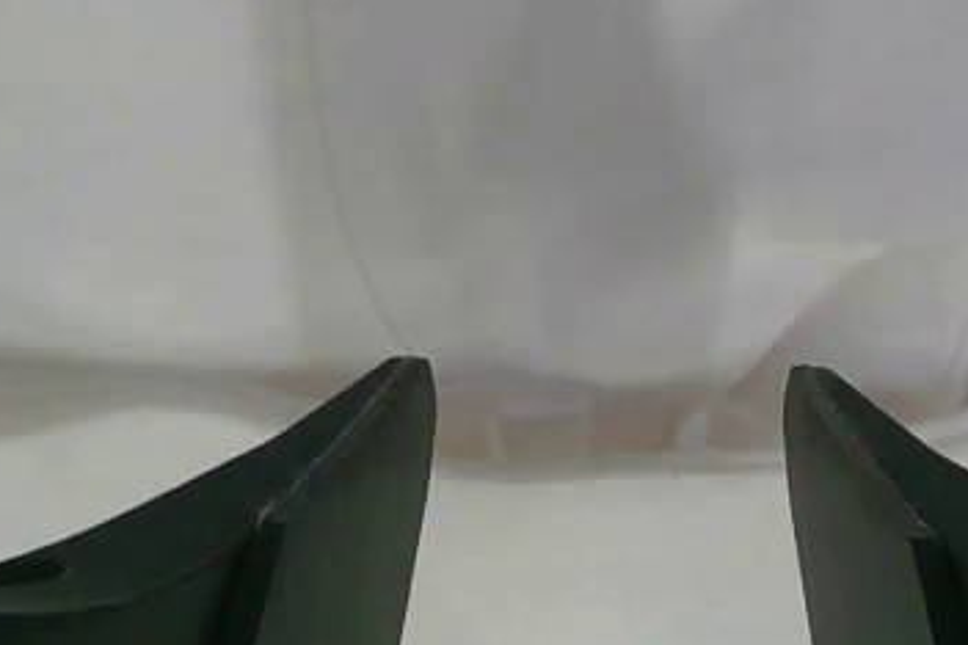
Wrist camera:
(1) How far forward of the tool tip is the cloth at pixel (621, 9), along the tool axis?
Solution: 0.057 meters
